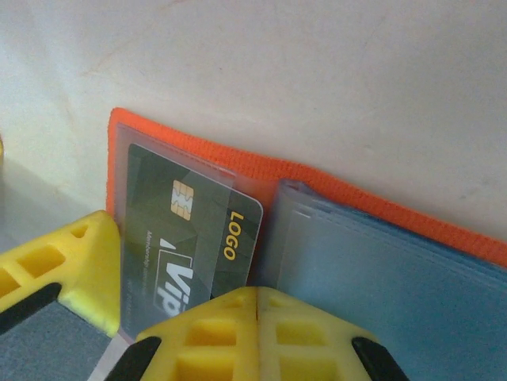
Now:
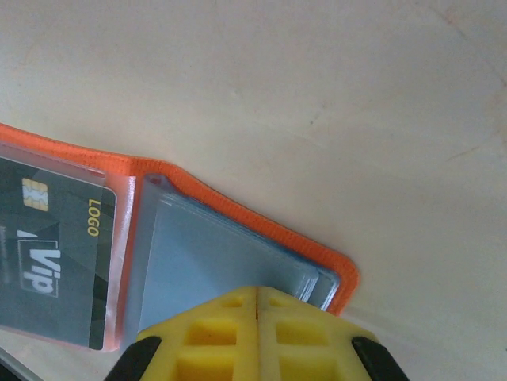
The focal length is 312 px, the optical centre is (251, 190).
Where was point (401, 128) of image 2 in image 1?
out of view
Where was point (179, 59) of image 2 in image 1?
[302, 98]
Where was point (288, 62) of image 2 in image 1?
[450, 126]
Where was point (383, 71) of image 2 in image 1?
out of view
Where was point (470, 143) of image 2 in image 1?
out of view
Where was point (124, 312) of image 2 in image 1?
hidden
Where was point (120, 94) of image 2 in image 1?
[213, 122]
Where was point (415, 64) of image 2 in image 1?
out of view
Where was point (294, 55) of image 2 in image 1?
[460, 120]
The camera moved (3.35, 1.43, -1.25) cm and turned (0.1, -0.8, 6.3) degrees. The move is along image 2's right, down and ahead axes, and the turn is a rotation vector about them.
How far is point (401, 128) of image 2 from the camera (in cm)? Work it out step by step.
Match in image 1: out of view, so can't triangulate
Depth by eye: about 7.3 cm
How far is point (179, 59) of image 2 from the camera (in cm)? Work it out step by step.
Match in image 1: (302, 98)
Lens distortion: small
Without the rotation = (302, 98) rotated by (-0.1, 0.8, -6.3) degrees = (296, 93)
Disparity in x = 296 - 179 = 117 px
Pixels from centre = 296 - 251 = 45 px
Depth = (focal length * move right - pixels from centre * move ahead) / disparity = (312 * 3.35 - 45 * (-1.25)) / 117 = (1045.2 - (-56.25)) / 117 = 1101.45 / 117 = 9.4 cm
